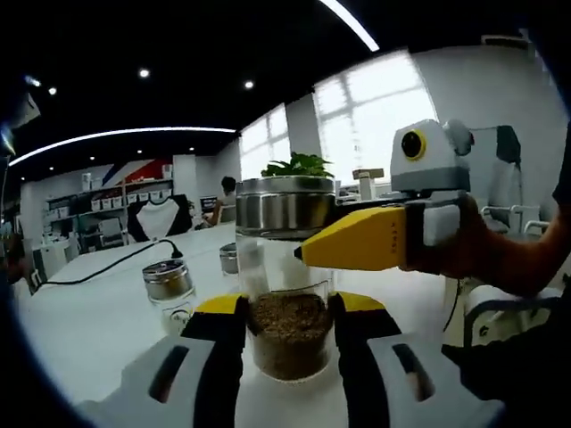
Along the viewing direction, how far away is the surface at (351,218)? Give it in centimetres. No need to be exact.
7 cm.
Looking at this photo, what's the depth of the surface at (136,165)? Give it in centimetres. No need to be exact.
355 cm.
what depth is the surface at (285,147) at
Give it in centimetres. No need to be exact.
323 cm.
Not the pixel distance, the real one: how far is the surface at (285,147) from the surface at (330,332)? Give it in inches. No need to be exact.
133 in.
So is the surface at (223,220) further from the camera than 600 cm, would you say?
No.
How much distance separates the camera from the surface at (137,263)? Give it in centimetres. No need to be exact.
41 cm.
